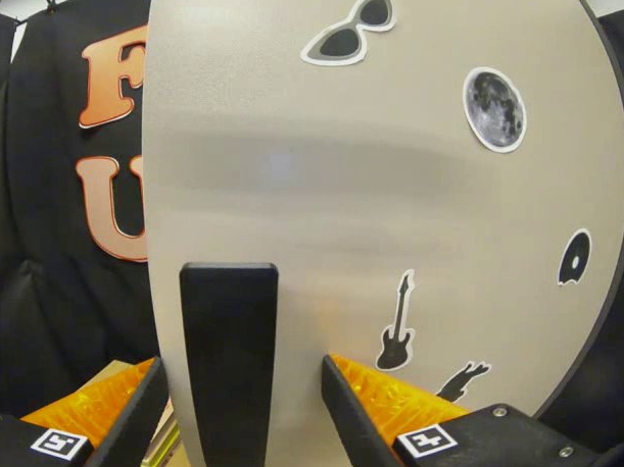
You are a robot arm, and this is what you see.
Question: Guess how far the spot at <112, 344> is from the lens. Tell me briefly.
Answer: Looks like 85.3 centimetres.

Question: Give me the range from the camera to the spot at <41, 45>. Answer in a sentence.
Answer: It's roughly 64.7 centimetres from the lens.

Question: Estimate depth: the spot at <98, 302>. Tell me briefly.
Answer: Looks like 82.3 centimetres.

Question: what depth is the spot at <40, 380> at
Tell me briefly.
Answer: Depth: 67.7 centimetres.

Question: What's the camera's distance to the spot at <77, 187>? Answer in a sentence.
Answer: The spot at <77, 187> sits about 74.7 centimetres away.

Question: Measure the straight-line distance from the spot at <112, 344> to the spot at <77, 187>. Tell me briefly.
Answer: ~56.5 centimetres

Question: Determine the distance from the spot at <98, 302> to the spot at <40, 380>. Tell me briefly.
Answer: roughly 38.4 centimetres

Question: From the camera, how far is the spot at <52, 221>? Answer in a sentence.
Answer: It's about 75.6 centimetres away.

